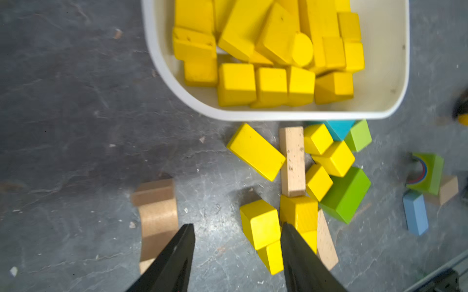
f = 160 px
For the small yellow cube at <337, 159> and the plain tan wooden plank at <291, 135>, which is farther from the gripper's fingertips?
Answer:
The small yellow cube
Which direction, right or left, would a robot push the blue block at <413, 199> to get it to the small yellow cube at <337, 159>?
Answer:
Left
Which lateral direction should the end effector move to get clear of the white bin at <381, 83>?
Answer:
Left
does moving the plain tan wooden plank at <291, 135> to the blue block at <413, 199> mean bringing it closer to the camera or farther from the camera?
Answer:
Farther
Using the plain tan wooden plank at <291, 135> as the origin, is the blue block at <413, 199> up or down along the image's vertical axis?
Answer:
Down
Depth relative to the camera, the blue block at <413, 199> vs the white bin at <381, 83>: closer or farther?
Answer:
Farther
